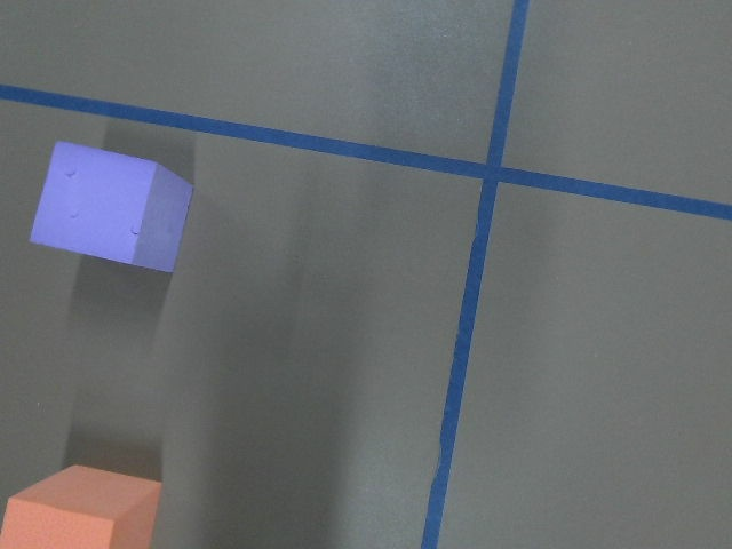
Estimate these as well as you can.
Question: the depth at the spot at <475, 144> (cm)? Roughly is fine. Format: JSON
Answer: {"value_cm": 36}

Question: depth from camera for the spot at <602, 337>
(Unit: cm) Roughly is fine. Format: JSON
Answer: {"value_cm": 35}

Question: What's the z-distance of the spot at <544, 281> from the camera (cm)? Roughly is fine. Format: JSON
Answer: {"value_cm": 35}

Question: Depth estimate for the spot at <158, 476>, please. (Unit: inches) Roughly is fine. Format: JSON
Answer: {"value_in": 14}

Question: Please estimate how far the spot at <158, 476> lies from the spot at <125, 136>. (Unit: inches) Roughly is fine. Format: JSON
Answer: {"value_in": 9}

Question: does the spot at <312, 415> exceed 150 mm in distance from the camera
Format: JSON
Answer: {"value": true}

